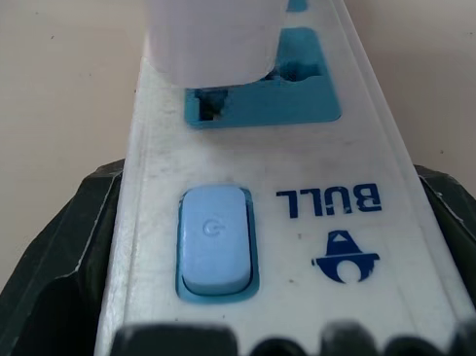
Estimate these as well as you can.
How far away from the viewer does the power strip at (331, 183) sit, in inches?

About 2.8 inches

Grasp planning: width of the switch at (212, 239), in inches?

About 0.5 inches

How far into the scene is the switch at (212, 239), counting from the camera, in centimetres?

About 6.5 centimetres

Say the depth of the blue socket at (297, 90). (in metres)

About 0.085 metres

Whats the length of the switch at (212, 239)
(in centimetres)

About 1.9 centimetres

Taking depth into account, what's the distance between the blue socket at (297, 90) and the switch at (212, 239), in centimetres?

About 3.8 centimetres

